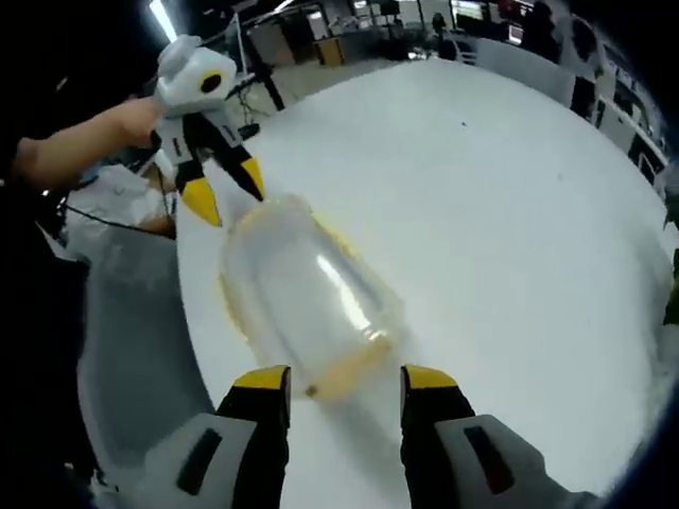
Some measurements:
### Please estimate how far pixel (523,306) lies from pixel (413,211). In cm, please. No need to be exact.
I get 17 centimetres.

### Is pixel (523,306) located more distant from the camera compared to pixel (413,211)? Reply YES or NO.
NO

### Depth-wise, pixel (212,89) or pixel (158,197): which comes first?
pixel (212,89)

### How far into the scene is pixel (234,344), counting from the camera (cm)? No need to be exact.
24 centimetres from the camera.

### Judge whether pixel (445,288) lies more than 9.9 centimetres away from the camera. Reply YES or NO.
YES

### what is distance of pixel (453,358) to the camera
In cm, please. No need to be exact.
Approximately 17 centimetres.

